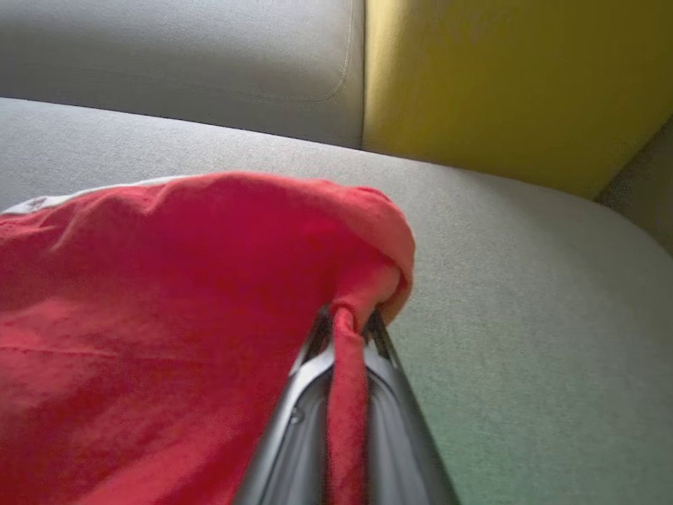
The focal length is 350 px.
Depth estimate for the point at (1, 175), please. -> 235mm
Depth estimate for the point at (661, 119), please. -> 345mm
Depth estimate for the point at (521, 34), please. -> 303mm
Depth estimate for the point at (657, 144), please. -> 356mm
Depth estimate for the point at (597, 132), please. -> 360mm
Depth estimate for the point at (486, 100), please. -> 349mm
